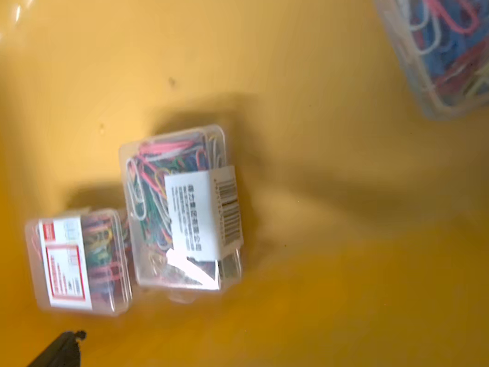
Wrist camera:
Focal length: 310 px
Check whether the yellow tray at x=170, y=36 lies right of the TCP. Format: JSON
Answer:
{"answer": false}
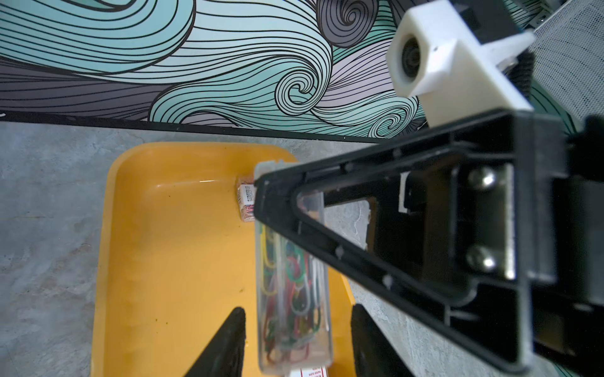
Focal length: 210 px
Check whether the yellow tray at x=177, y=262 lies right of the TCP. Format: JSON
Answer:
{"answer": false}
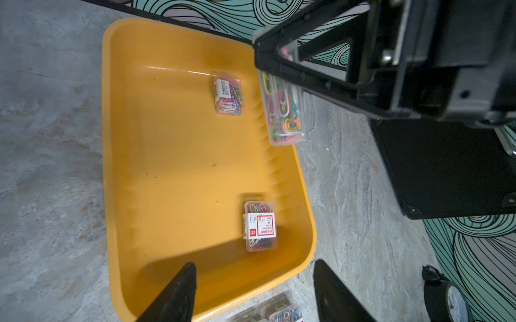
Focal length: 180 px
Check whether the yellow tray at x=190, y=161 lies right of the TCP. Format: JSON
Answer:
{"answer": false}
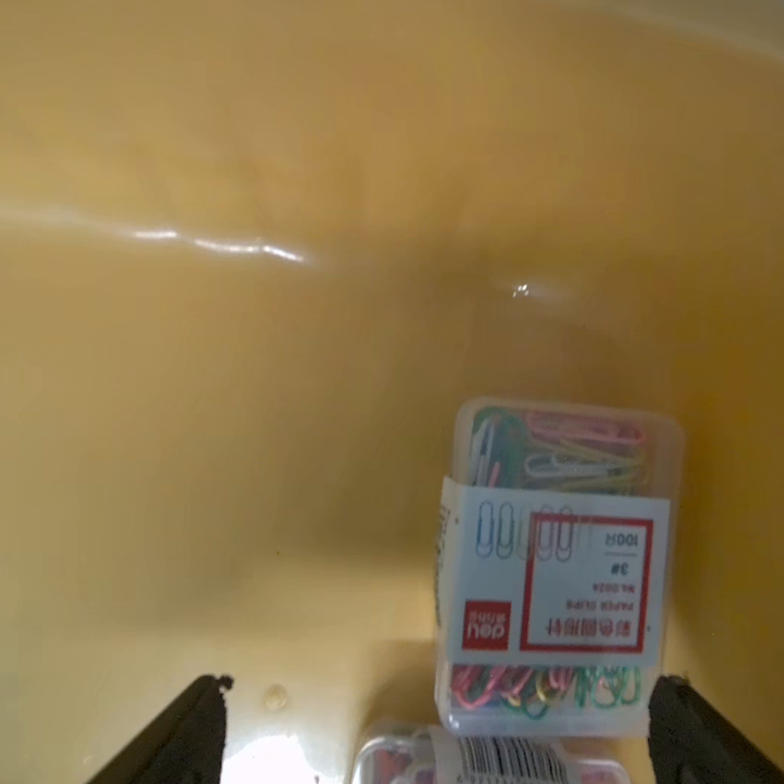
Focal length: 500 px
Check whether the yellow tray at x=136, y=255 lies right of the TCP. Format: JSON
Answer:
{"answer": false}
